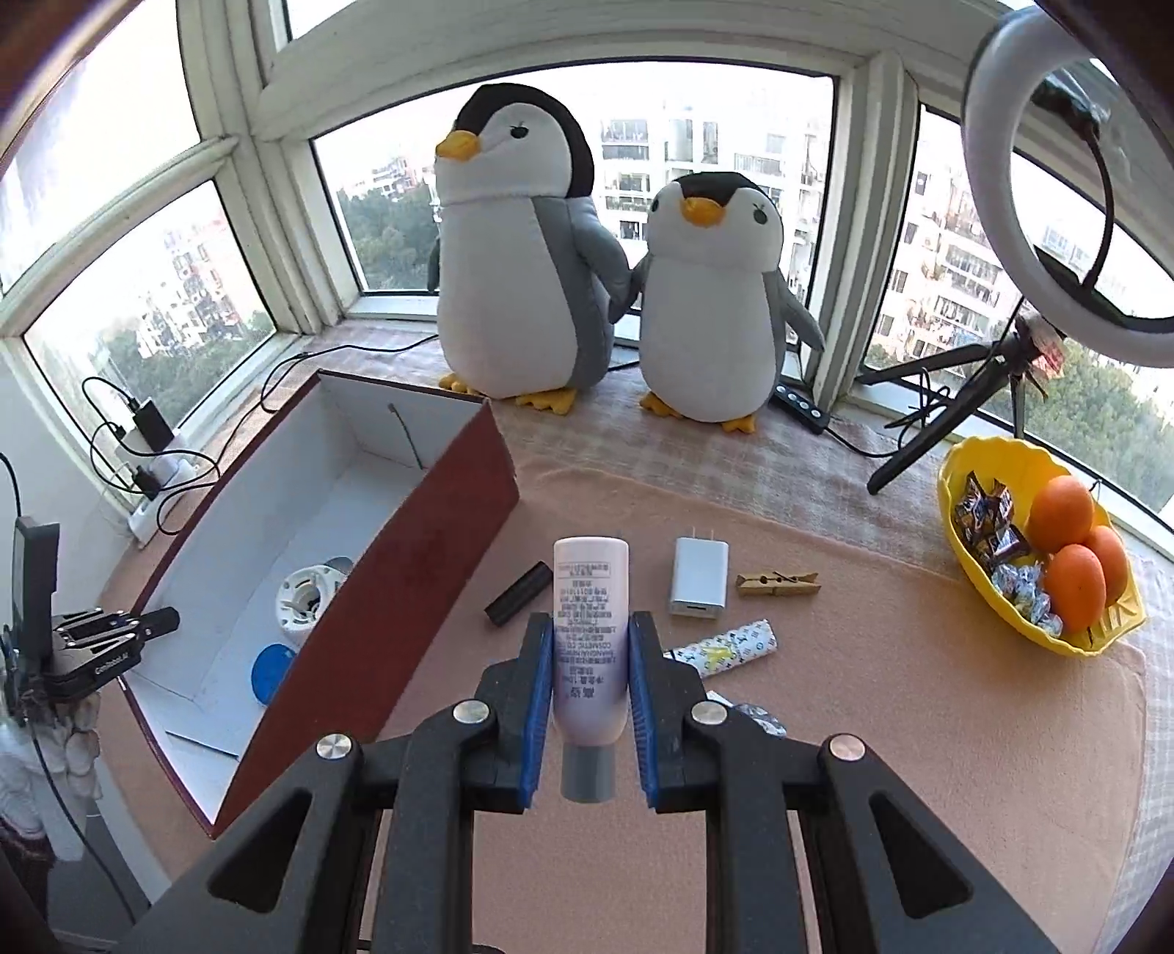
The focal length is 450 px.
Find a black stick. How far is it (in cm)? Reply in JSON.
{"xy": [516, 593], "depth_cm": 29.4}
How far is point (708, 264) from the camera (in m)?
0.282
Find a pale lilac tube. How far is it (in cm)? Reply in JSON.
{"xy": [591, 632], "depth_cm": 10.9}
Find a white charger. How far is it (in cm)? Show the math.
Position in the image: (698, 580)
Opposite edges: (695, 616), (705, 539)
Size in pixels = √((705 - 695)² + (616 - 539)²) = 78 px
True size ≈ 5.1 cm
Distance = focal length × true size / size in pixels = 450 × 5.1 / 78 = 29.4 cm
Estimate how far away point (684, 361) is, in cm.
34.5
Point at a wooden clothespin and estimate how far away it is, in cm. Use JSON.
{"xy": [778, 584], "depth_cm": 28.4}
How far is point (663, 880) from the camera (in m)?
0.190
